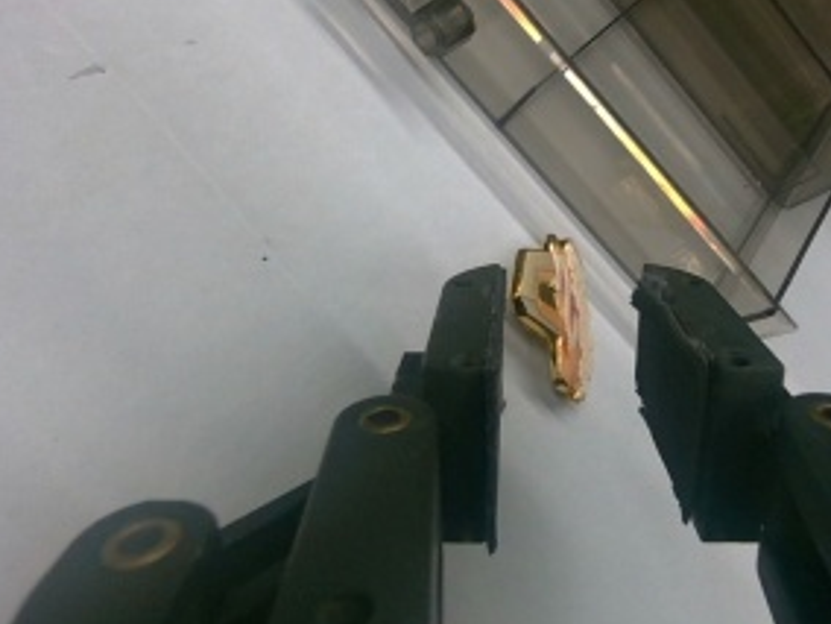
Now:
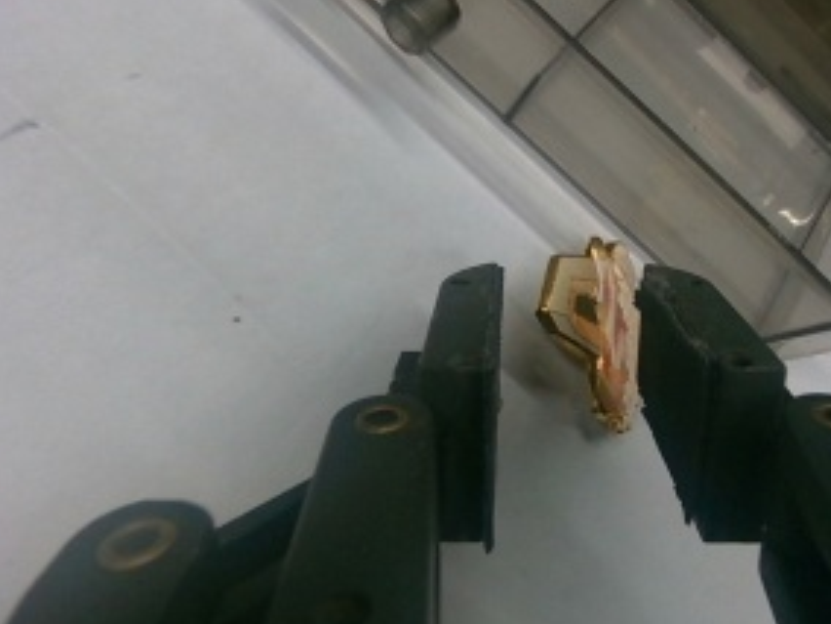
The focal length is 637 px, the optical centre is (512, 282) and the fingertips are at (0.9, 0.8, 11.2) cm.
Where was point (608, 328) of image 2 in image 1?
[564, 312]
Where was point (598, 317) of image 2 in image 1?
[556, 303]
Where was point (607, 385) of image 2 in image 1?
[565, 361]
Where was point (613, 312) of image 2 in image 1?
[567, 298]
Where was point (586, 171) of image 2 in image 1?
[562, 176]
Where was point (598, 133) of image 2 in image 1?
[578, 142]
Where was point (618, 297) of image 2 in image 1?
[571, 286]
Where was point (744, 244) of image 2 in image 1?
[691, 244]
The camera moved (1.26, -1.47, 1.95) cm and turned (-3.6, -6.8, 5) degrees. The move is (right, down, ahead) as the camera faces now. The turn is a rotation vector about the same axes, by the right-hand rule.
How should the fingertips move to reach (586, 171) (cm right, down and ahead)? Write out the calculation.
In image 1: (562, 176)
Lens distortion: small
Corrected for the turn = (562, 176) rotated by (3.6, 6.8, -5) degrees = (629, 125)
Parallax in y = 125 - 171 = -46 px
Pixels from centre = 125 - 282 = -157 px
Depth = (focal length * move down - pixels from centre * move ahead) / parallax = (637 * (-1.47) - (-157) * 1.95) / (-46) = (-936.39 - (-306.15)) / (-46) = -630.24 / (-46) = 13.7 cm
Right of the camera = (x - centre x) * depth / focal length = (586 - 512) * 13.7 / 637 = 1.6 cm
Down from the camera = (y - centre y) * depth / focal length = (171 - 282) * 13.7 / 637 = -2.4 cm
Offset = (right, down, depth) - fingertips = (1.6, -2.4, 13.7) - (0.9, 0.8, 11.2) = (0.7, -3.2, 2.5) cm
Between the fingers? no
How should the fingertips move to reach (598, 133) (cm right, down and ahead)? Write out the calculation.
In image 1: (578, 142)
Lens distortion: small
Corrected for the turn = (578, 142) rotated by (3.6, 6.8, -5) degrees = (643, 88)
Parallax in x = 643 - 598 = 45 px
Pixels from centre = 643 - 512 = 131 px
Depth = (focal length * move right - pixels from centre * move ahead) / parallax = (637 * 1.26 - 131 * 1.95) / 45 = (802.62 - 255.45) / 45 = 547.17 / 45 = 12.2 cm
Right of the camera = (x - centre x) * depth / focal length = (598 - 512) * 12.2 / 637 = 1.6 cm
Down from the camera = (y - centre y) * depth / focal length = (133 - 282) * 12.2 / 637 = -2.9 cm
Offset = (right, down, depth) - fingertips = (1.6, -2.9, 12.2) - (0.9, 0.8, 11.2) = (0.7, -3.7, 1.0) cm
Between the fingers? no
